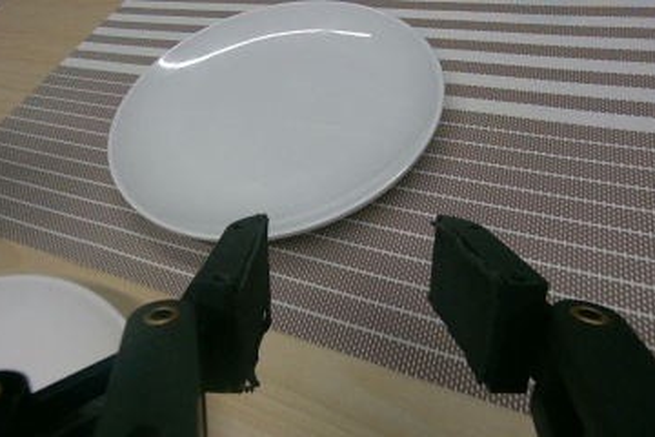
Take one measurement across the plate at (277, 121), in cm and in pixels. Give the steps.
Actual size ≈ 19.4 cm
Edge pixels: (116, 185), (435, 57)
Size in pixels = √((435 − 116)² + (185 − 57)²) = 344 px
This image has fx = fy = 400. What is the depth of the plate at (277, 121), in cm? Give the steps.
Distance from the camera = focal length × actual size ÷ size in pixels = 400 × 19.4 ÷ 344 = 22.6 cm
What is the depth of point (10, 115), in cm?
30.8
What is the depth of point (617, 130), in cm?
20.3
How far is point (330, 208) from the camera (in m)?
0.188
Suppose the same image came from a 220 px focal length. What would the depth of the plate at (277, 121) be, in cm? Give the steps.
Distance from the camera = focal length × actual size ÷ size in pixels = 220 × 19.4 ÷ 344 = 12.4 cm
